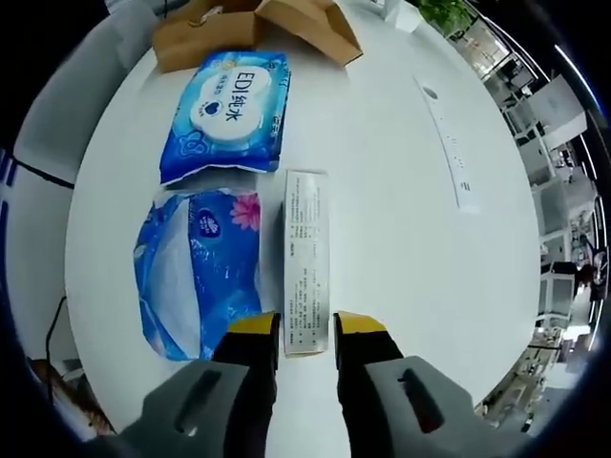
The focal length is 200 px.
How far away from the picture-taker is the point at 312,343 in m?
0.108

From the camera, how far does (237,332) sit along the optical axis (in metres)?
0.082

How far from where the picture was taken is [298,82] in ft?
0.727

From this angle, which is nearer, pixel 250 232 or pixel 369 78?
pixel 250 232

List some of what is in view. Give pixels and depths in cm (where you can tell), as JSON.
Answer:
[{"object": "brown shoe box", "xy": [258, 24]}, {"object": "slim white carton", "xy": [306, 260], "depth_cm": 11.7}, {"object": "white table", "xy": [401, 191], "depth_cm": 21.5}]

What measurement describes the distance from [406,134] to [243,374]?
0.999 ft

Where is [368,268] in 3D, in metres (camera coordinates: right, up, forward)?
(0.062, -0.042, 0.190)

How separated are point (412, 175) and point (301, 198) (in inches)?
6.96

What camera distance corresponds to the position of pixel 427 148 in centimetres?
24.1

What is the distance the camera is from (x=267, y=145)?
0.153 m

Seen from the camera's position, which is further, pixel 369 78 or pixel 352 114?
pixel 369 78

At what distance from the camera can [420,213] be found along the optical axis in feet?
0.704

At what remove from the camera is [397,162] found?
222mm

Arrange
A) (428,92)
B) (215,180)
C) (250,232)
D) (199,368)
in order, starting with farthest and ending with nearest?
(428,92), (215,180), (250,232), (199,368)

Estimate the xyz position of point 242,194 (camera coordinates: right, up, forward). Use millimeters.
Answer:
(-47, 23, 141)

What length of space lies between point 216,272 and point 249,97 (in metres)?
0.160

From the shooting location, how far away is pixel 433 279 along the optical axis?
20.2 centimetres

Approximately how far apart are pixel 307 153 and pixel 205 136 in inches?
4.10
